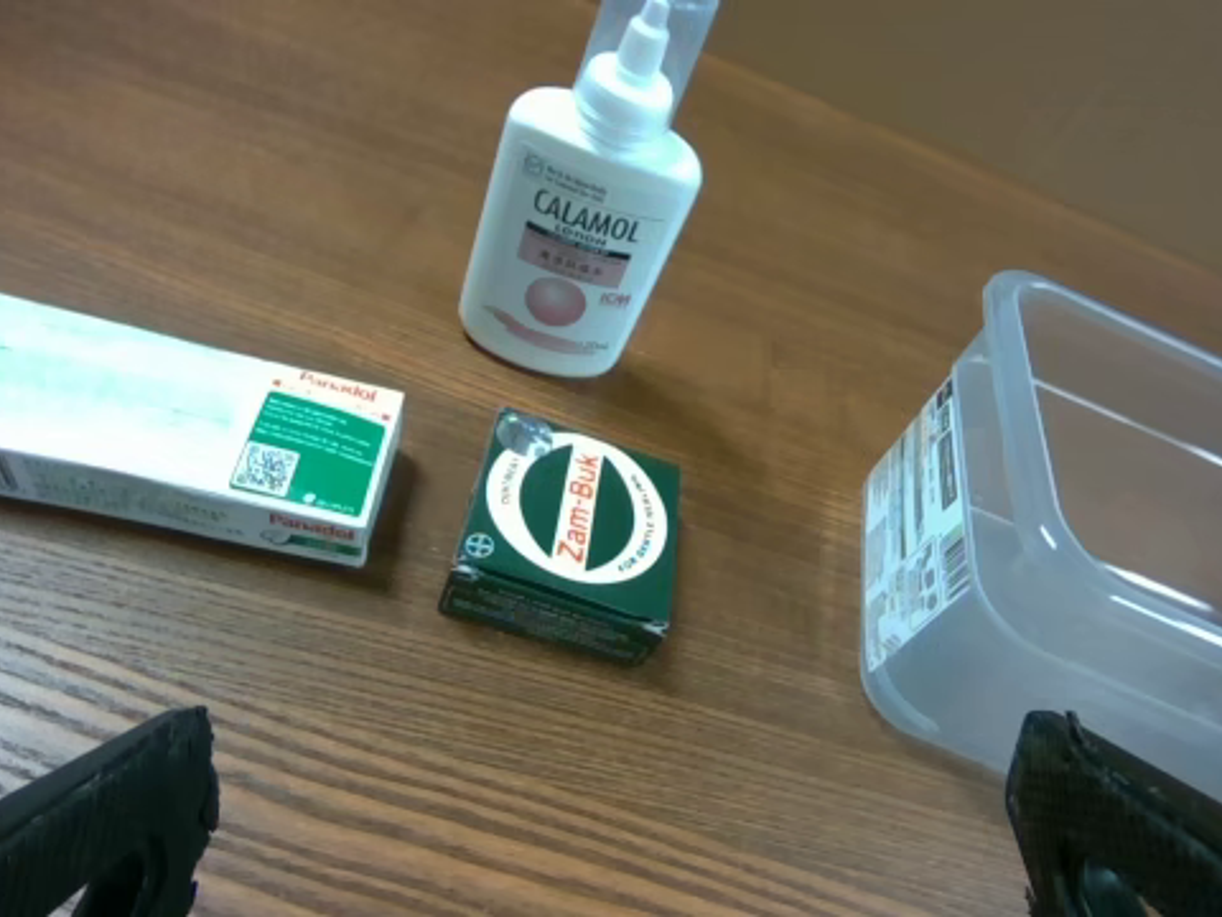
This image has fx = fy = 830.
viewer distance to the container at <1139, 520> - 32cm.
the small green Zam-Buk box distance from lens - 23cm.
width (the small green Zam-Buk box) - 6cm.
